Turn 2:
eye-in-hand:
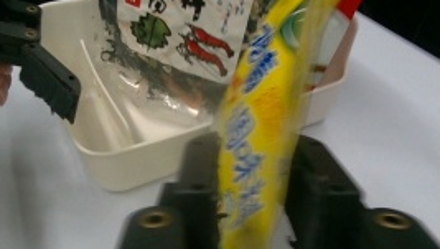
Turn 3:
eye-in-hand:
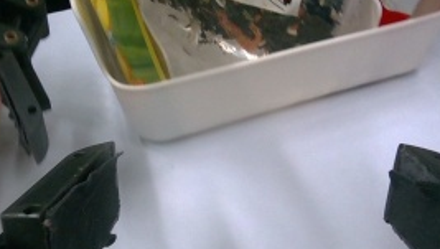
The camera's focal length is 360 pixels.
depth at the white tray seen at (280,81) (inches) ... 8.5
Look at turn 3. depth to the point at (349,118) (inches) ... 9.2
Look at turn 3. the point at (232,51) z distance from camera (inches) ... 10.1
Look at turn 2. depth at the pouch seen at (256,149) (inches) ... 3.5
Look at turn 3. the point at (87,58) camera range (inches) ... 12.5
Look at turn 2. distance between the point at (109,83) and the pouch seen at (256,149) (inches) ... 9.9
